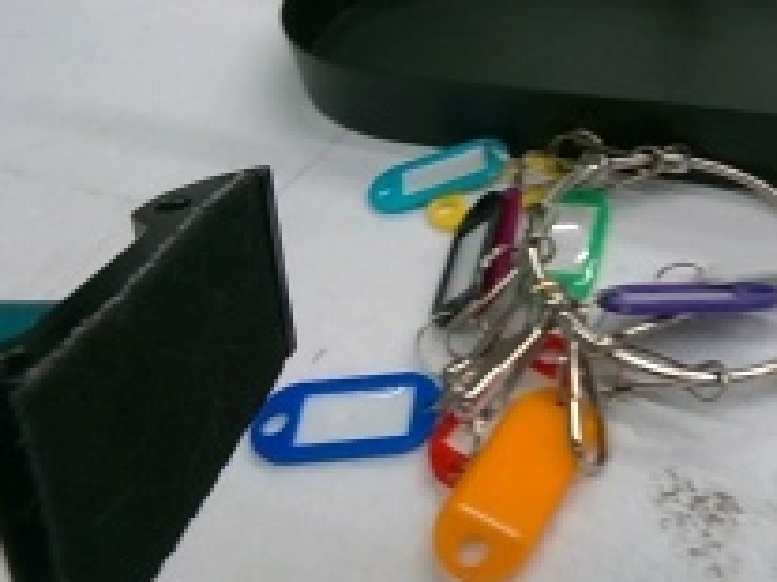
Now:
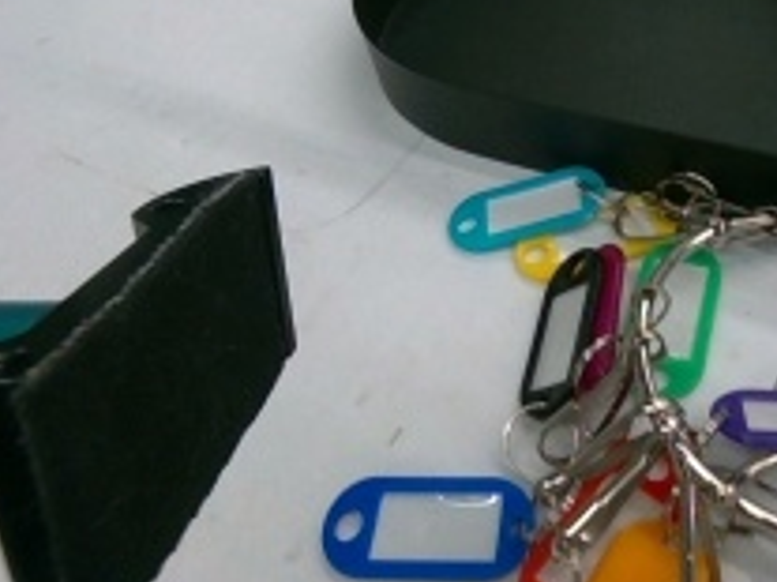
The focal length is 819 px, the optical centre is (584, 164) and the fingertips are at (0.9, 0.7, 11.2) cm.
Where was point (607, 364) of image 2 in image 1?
[504, 271]
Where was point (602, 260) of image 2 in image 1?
[502, 200]
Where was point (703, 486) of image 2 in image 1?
[584, 343]
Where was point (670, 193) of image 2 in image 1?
[563, 150]
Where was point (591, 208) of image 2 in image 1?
[495, 166]
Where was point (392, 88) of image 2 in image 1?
[318, 92]
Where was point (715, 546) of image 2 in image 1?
[598, 400]
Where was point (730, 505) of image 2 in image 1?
[608, 357]
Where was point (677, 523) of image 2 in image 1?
[564, 384]
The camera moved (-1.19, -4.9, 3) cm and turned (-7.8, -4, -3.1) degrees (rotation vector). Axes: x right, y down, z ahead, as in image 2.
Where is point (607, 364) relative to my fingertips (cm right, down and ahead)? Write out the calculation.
Match in image 1: (504, 271)
Lens distortion: small
Without the rotation = (504, 271) rotated by (7.8, 4, 3.1) degrees = (559, 156)
Disparity in y = 156 - 364 = -208 px
Pixels from centre = 156 - 164 = -8 px
Depth = (focal length × move down - pixels from centre × move ahead) / disparity = (819 × (-4.9) - (-8) × 3) / (-208) = (-4013.1 - (-24)) / (-208) = -3989.1 / (-208) = 19.2 cm
Right of the camera = (x - centre x) × depth / focal length = (607 - 584) × 19.2 / 819 = 0.5 cm
Down from the camera = (y - centre y) × depth / focal length = (364 - 164) × 19.2 / 819 = 4.7 cm
Offset = (right, down, depth) - fingertips = (0.5, 4.7, 19.2) - (0.9, 0.7, 11.2) = (-0.4, 4.0, 8.0) cm
If I closed now, would that point be between the fingertips? no
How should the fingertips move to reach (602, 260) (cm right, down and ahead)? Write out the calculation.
Match in image 1: (502, 200)
Lens distortion: small
Without the rotation = (502, 200) rotated by (7.8, 4, 3.1) degrees = (561, 85)
Disparity in y = 85 - 260 = -175 px
Pixels from centre = 85 - 164 = -79 px
Depth = (focal length × move down - pixels from centre × move ahead) / disparity = (819 × (-4.9) - (-79) × 3) / (-175) = (-4013.1 - (-237)) / (-175) = -3776.1 / (-175) = 21.6 cm
Right of the camera = (x - centre x) × depth / focal length = (602 - 584) × 21.6 / 819 = 0.5 cm
Down from the camera = (y - centre y) × depth / focal length = (260 - 164) × 21.6 / 819 = 2.5 cm
Offset = (right, down, depth) - fingertips = (0.5, 2.5, 21.6) - (0.9, 0.7, 11.2) = (-0.4, 1.8, 10.4) cm
If I closed now, would that point be between the fingertips? no
